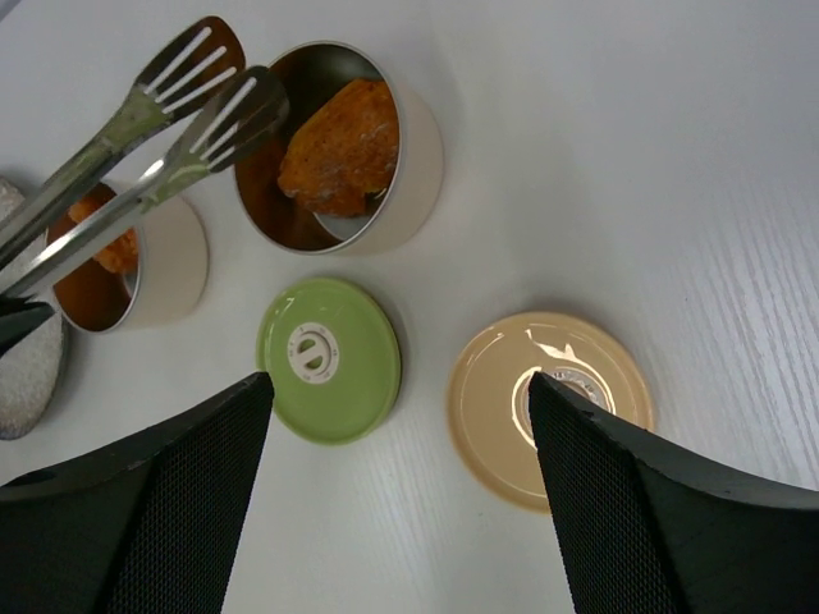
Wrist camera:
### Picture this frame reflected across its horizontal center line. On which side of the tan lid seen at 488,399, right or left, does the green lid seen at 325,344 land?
Left

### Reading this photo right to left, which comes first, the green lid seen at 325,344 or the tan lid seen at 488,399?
The tan lid

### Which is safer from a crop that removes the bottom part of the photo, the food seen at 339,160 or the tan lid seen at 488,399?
The food

